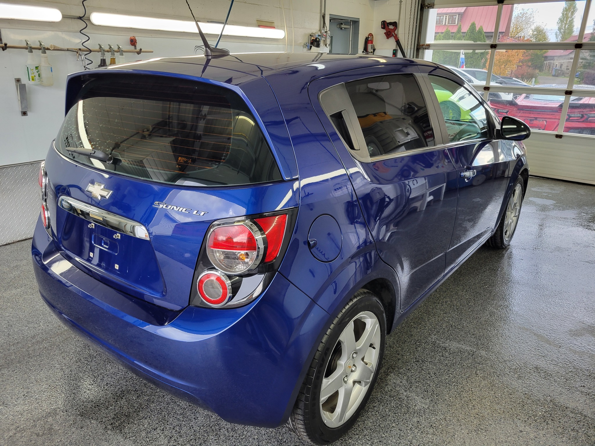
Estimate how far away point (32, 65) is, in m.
3.179
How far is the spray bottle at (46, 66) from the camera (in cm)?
340.7
